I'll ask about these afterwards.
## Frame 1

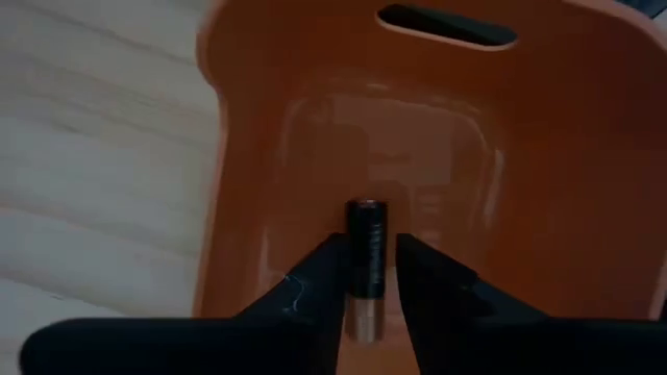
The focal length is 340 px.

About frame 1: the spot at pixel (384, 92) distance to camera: 12.0 cm.
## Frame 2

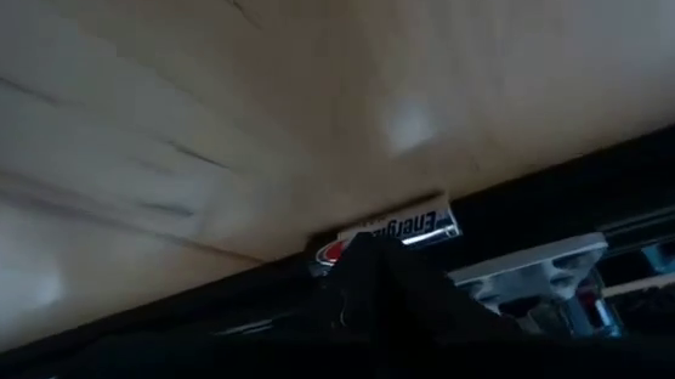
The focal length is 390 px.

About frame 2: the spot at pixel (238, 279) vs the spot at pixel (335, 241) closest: The spot at pixel (335, 241).
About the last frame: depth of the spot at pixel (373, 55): 6.0 cm.
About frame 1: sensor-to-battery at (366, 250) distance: 10.8 cm.
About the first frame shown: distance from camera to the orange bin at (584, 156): 9.3 cm.
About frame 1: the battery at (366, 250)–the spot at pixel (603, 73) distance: 7.6 cm.
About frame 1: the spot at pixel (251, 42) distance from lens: 7.9 cm.
